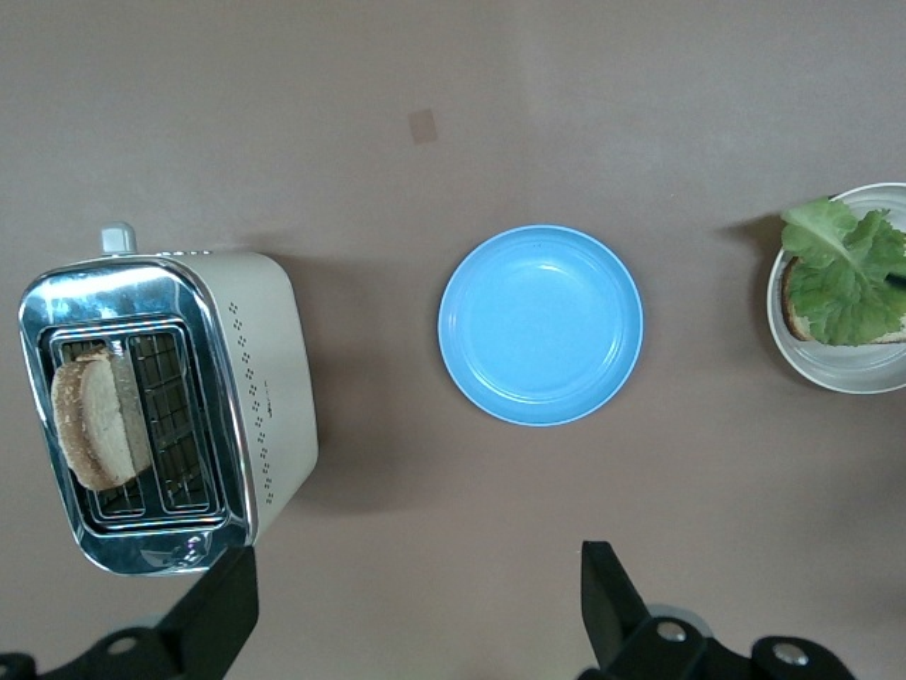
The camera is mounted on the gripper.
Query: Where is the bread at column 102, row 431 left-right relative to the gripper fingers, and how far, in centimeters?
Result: left 23.7
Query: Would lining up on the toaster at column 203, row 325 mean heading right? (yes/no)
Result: No
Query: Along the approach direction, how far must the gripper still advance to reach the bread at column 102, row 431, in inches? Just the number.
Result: 8.4
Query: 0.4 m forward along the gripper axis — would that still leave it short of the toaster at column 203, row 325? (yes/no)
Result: No
